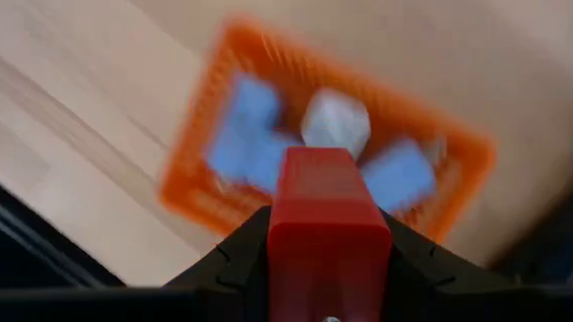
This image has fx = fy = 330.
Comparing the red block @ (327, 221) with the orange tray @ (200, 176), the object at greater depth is the orange tray.
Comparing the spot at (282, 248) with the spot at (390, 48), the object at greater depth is the spot at (390, 48).
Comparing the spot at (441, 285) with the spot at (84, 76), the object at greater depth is the spot at (84, 76).
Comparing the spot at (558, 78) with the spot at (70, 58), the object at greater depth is the spot at (70, 58).
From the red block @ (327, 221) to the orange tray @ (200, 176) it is 14.3 cm.
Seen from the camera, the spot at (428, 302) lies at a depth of 6.0 cm.
